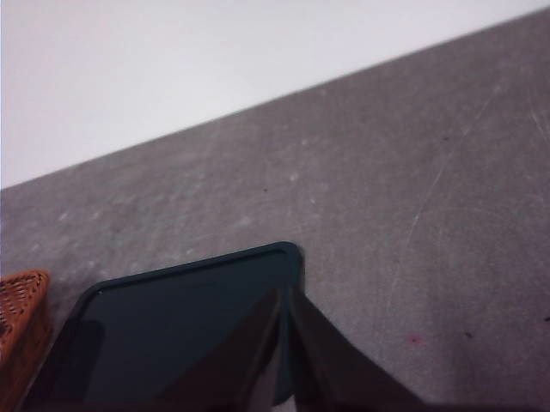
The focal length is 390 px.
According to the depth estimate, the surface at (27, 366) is 14.5 inches from the camera.
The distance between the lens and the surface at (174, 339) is 14.0 inches.
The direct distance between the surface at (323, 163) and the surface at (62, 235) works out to 16.4 inches.
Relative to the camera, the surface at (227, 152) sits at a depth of 24.6 inches.
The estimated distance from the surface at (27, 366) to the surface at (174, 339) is 5.8 inches.
